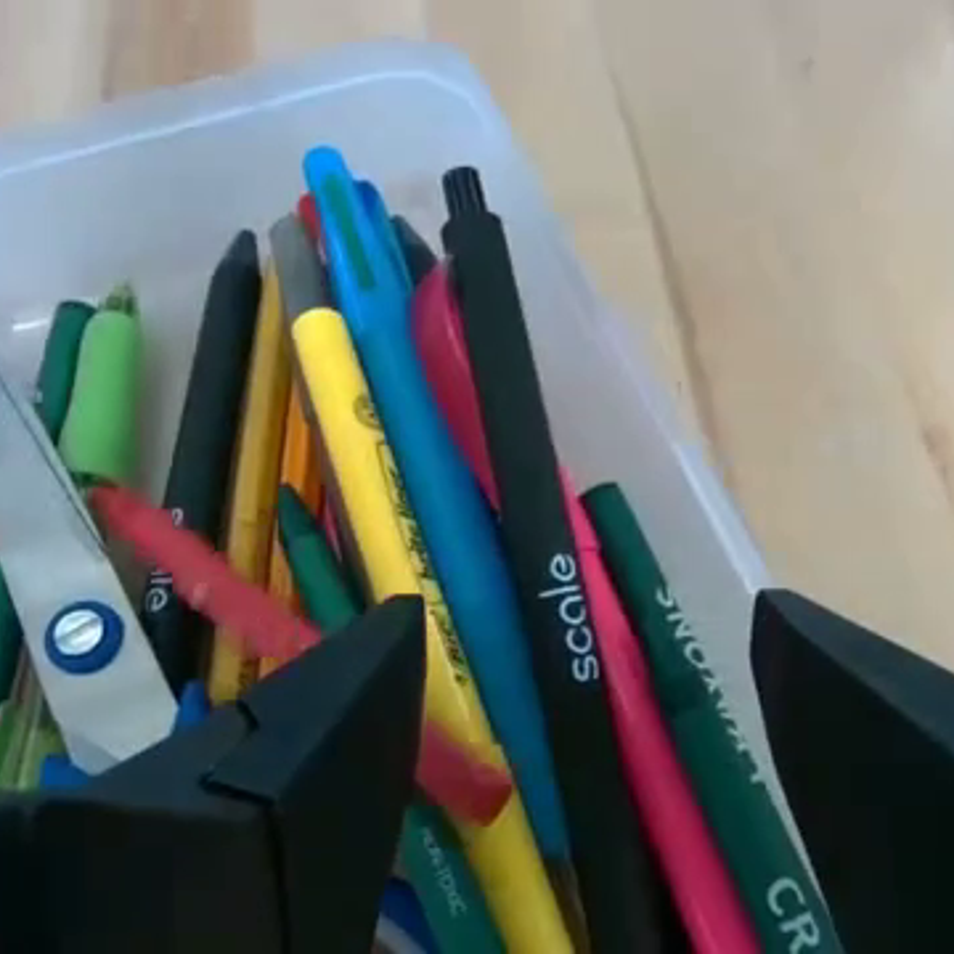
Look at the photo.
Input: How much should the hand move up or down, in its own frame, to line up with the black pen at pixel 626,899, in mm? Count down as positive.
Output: 29
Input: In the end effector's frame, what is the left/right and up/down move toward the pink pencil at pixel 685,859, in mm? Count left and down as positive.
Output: (-12, 29)
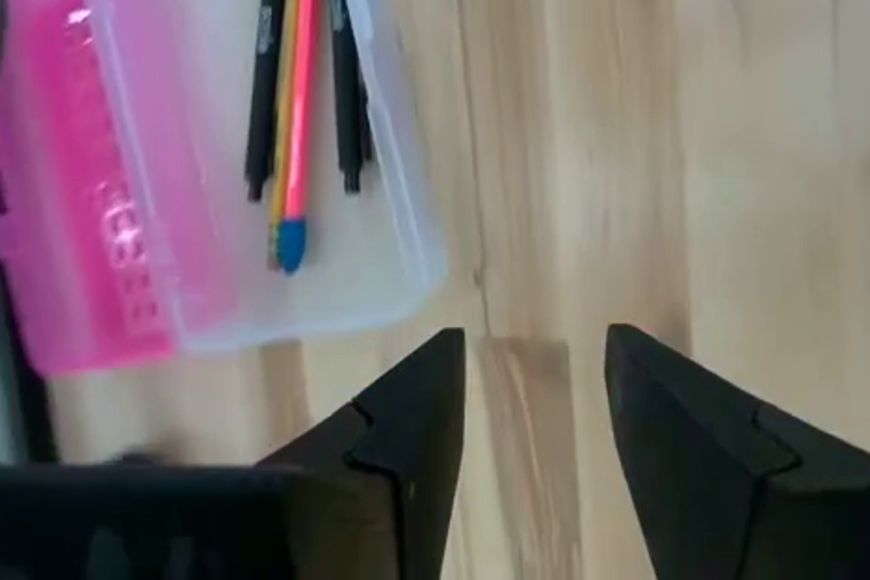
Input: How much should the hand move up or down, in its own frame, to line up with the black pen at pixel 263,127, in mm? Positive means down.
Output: -18
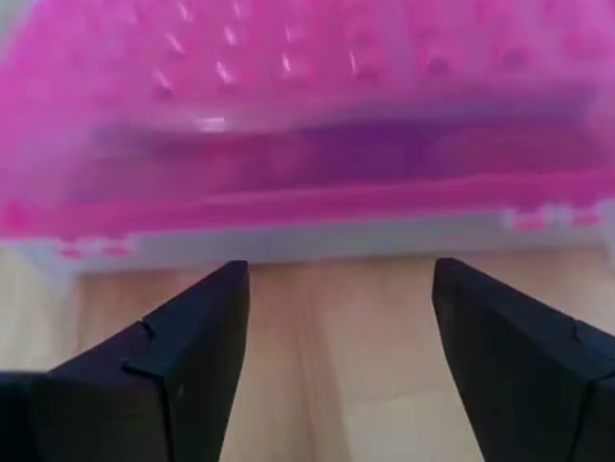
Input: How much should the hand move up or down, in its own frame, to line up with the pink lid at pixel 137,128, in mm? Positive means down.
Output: -37
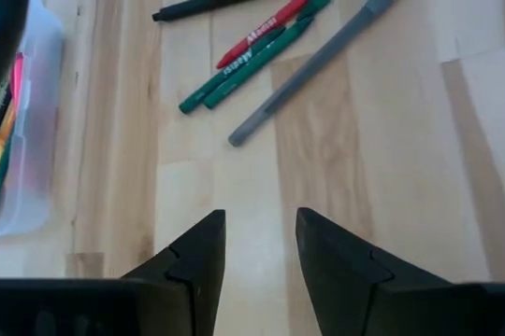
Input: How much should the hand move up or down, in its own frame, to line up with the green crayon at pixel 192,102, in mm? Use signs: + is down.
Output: -29
